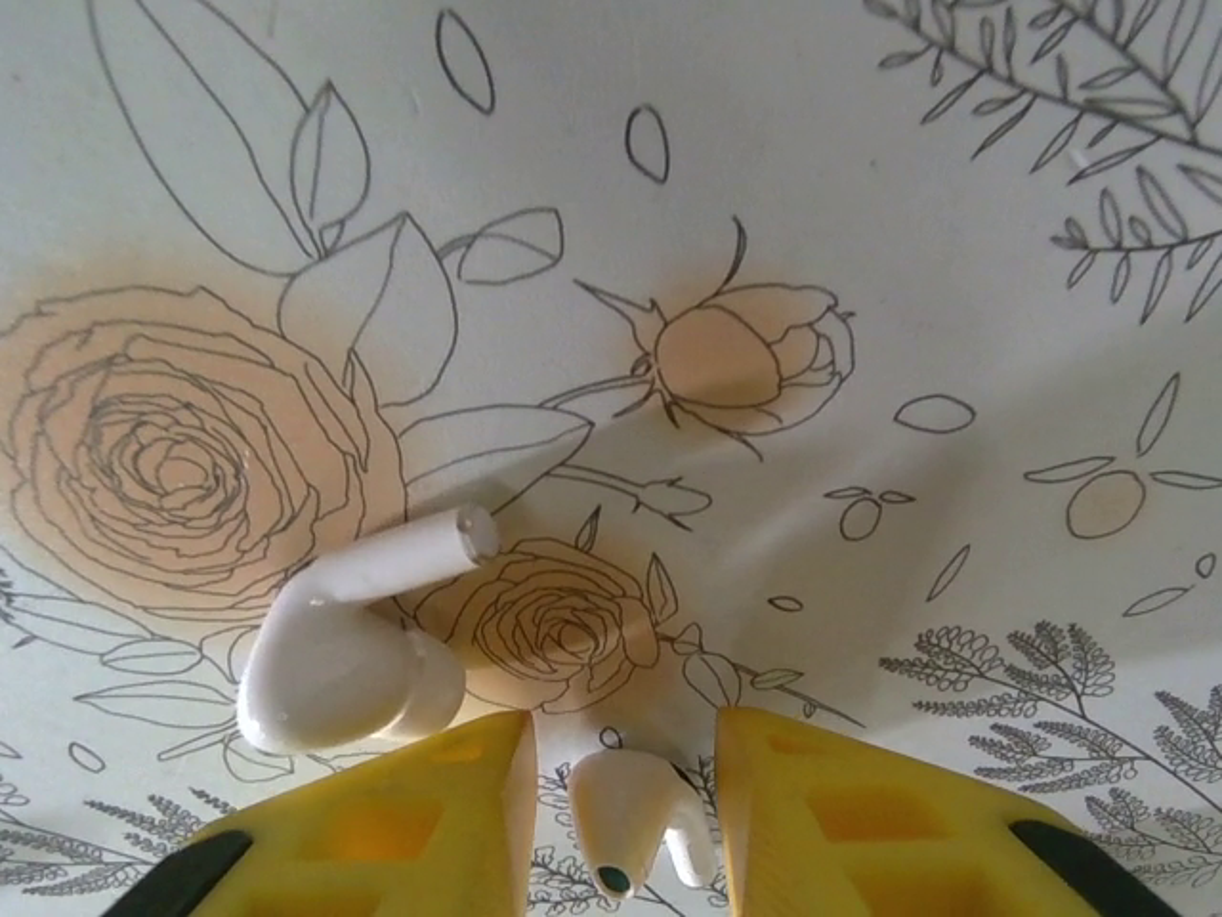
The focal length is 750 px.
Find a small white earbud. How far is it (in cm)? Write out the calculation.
Location: (333, 677)
Edges: (357, 540), (380, 734)
Apparent span = sqrt((380 - 357)**2 + (734 - 540)**2) = 195 px
True span ~ 2.0 cm
Depth = focal length * true span / apparent span = 750 * 2.0 / 195 = 7.7 cm
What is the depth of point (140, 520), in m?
0.08
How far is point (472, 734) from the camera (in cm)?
8.2
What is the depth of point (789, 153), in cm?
6.3
